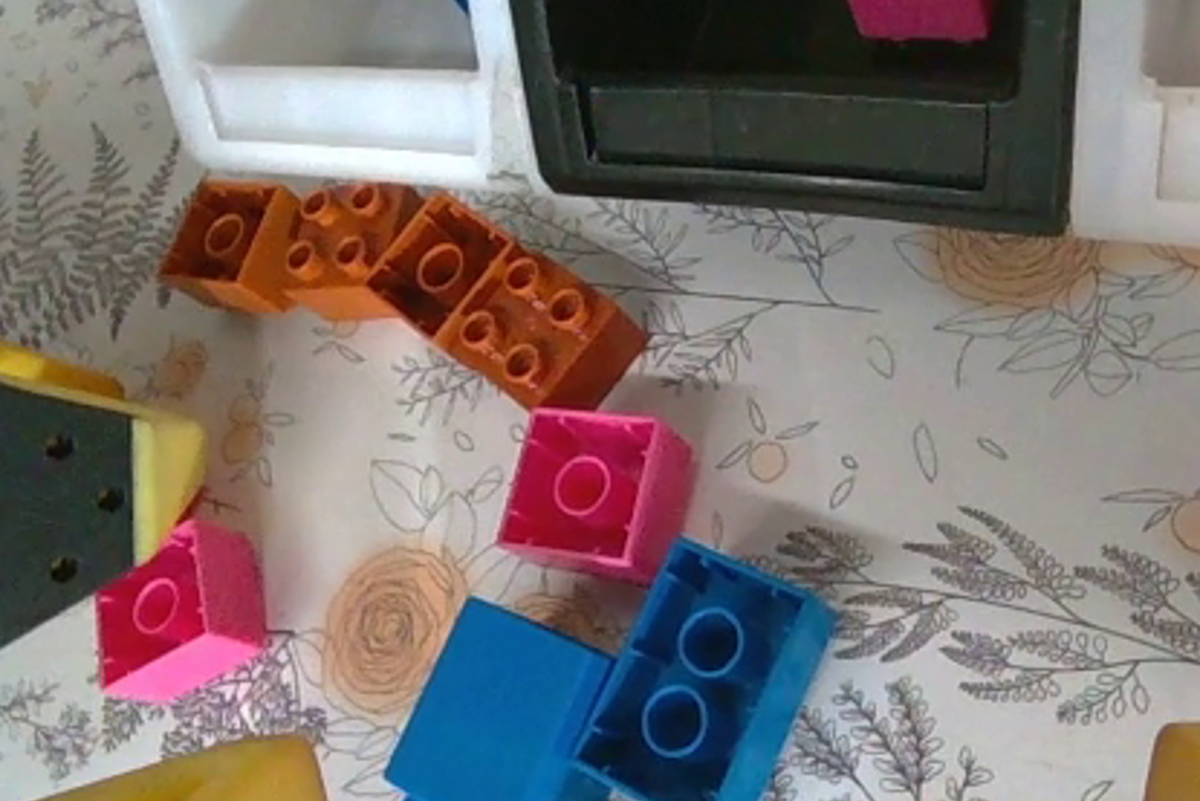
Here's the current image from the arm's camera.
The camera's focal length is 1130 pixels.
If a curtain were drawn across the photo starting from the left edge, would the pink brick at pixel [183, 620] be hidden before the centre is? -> Yes
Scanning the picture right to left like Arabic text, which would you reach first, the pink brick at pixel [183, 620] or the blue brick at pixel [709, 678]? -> The blue brick
